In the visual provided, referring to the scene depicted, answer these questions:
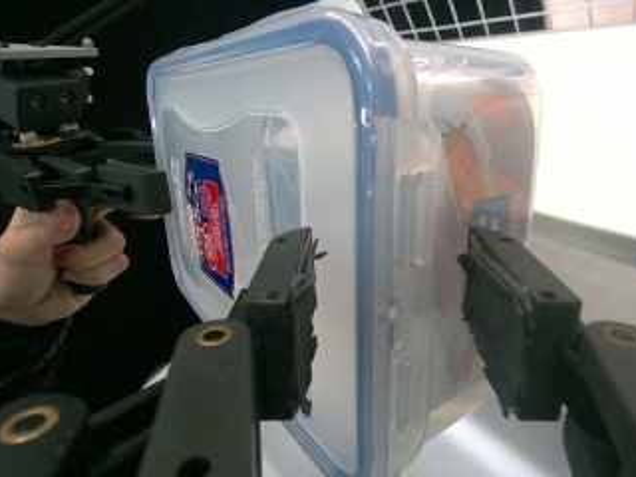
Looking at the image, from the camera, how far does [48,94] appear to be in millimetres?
260

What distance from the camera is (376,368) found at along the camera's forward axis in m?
0.10

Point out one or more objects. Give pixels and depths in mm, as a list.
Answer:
- container (271, 150): 149 mm

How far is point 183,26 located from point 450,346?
1.19 meters

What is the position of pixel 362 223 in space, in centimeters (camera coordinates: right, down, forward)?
(0.9, -0.3, 8.9)

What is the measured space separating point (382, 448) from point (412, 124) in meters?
0.07

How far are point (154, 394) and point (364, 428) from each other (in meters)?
0.05

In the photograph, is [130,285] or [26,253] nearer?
[26,253]

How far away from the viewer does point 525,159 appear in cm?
11.9

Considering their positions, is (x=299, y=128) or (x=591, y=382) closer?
(x=591, y=382)

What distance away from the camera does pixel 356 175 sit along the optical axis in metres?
0.09

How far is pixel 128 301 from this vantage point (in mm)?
1284

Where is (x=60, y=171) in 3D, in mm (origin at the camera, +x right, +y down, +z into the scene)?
(-136, -35, 240)

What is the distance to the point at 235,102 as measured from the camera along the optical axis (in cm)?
17.2

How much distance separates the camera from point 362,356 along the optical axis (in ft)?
0.31

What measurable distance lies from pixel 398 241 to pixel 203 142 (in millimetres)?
142

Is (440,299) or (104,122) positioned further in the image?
(104,122)

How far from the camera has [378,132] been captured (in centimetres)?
8.3
